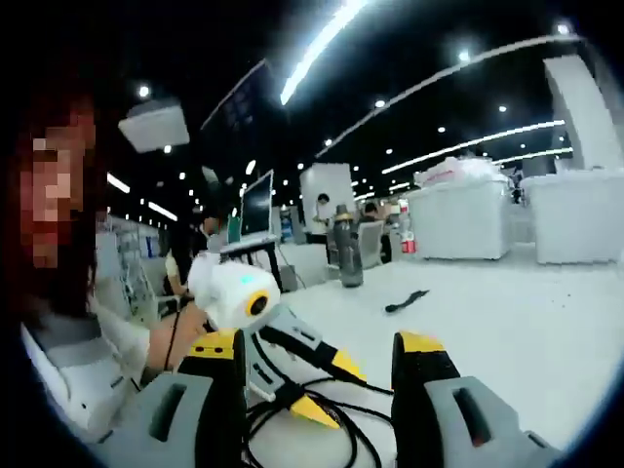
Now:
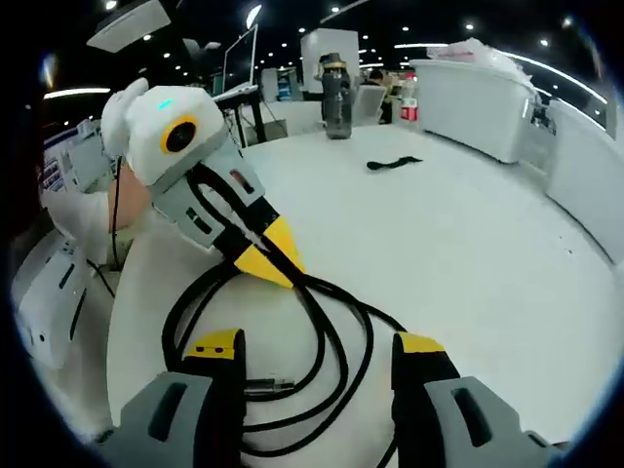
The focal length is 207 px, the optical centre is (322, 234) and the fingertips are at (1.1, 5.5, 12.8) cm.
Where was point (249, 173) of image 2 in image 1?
[305, 327]
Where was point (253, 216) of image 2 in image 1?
[319, 356]
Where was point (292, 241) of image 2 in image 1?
[354, 364]
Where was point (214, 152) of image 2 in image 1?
[277, 316]
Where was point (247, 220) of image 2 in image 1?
[313, 360]
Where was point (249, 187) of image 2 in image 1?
[310, 337]
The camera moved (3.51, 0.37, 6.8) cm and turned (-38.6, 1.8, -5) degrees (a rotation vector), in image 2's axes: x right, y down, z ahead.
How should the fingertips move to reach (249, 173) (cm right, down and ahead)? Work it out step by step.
Same point in image 1: (305, 327)
Lens distortion: too large to triangulate
Depth by eye ~ 14.7 cm
Right of the camera ~ -5.6 cm
Down from the camera ~ -4.7 cm
Offset = (right, down, depth) - fingertips = (-5.6, -4.7, 14.7) - (1.1, 5.5, 12.8) = (-6.7, -10.2, 1.9) cm
If I closed now, would that point be between the fingertips? no
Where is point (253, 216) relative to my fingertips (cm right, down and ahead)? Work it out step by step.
Same point in image 1: (319, 356)
Lens distortion: significant, but it mostly cancels in the depth
Without the rotation = (319, 356) rotated by (38.6, -1.8, 5) degrees = (310, 204)
Disparity in x = 310 - 253 = 57 px
Pixels from centre = 310 - 322 = -12 px
Depth = (focal length * move right - pixels from centre * move ahead) / disparity = (207 * 3.51 - (-12) * 6.8) / 57 = (726.57 - (-81.6)) / 57 = 808.17 / 57 = 14.2 cm
Right of the camera ~ -5.0 cm
Down from the camera ~ -1.2 cm
Offset = (right, down, depth) - fingertips = (-5.0, -1.2, 14.2) - (1.1, 5.5, 12.8) = (-6.1, -6.7, 1.4) cm
If I closed now, would that point be between the fingertips? no
